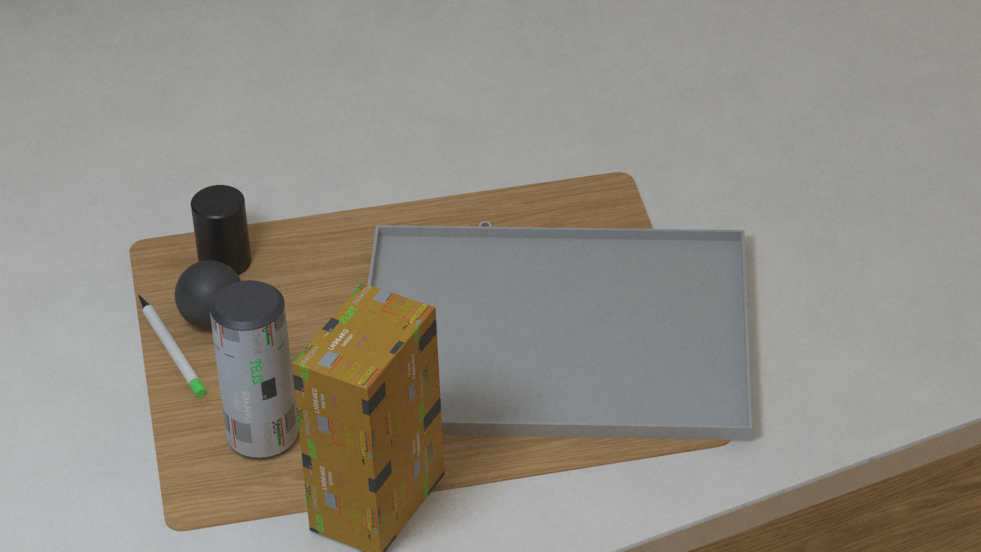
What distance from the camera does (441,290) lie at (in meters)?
1.956

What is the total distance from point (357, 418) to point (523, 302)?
1.028 ft

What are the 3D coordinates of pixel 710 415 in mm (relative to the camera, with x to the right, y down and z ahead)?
(164, 103, 1839)

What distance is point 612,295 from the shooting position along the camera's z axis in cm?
194.5

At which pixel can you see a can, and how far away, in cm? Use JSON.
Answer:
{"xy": [254, 368], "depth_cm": 175.8}

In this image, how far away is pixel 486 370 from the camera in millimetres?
1883

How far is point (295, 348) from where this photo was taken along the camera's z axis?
6.274ft

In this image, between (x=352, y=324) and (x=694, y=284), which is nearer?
(x=352, y=324)

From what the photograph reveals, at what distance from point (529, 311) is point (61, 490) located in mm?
389

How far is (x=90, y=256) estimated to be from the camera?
2.007 metres

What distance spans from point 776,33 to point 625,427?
0.543m

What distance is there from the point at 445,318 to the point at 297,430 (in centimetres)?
16.7

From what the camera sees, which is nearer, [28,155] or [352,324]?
[352,324]

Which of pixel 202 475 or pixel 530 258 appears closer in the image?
pixel 202 475

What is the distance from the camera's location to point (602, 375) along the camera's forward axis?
6.150 ft

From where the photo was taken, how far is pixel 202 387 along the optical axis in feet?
6.133

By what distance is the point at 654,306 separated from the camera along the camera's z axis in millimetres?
1934

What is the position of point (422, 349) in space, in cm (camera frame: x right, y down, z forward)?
(-4.7, 5.1, 169.9)

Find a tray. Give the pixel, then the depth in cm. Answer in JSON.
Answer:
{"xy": [581, 328], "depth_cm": 191.7}
